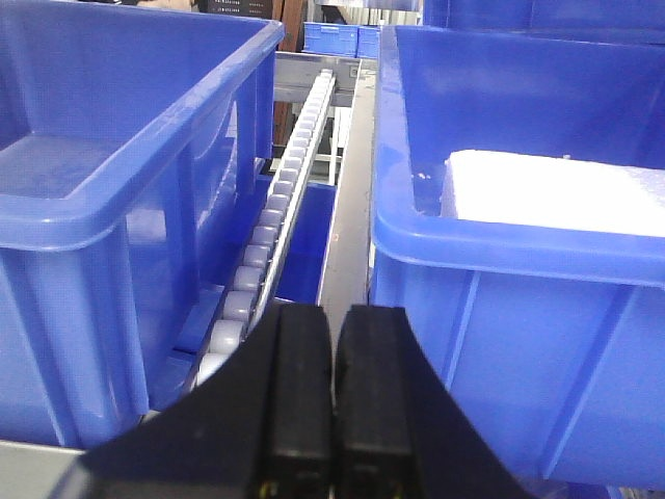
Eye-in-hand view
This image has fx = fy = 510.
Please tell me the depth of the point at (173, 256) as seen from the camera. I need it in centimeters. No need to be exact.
Maybe 33 cm.
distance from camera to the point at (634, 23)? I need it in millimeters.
Roughly 596 mm from the viewpoint.
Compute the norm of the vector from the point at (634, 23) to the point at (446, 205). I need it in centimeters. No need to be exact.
Roughly 36 cm.
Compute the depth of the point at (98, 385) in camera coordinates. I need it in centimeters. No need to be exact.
Close to 26 cm.
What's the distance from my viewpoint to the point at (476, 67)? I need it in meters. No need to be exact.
The depth is 0.60 m.
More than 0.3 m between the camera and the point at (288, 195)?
Yes.
